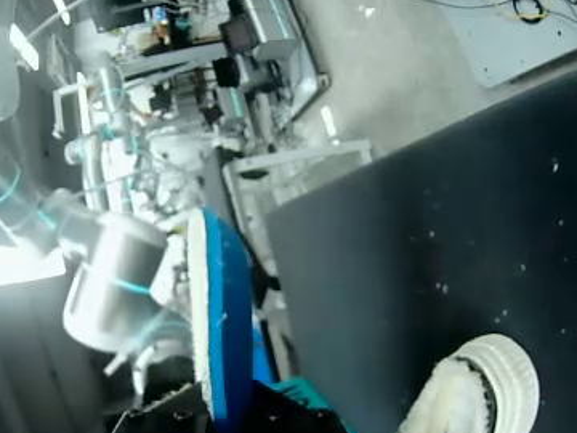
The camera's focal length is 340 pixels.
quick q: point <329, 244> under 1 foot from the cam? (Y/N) N
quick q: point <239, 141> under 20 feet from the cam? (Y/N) Y
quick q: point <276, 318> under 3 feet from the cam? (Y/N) N
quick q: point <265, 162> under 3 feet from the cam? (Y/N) N
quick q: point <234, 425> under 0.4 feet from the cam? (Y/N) Y
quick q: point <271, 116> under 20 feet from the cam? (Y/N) Y
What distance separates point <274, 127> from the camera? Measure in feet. 8.8
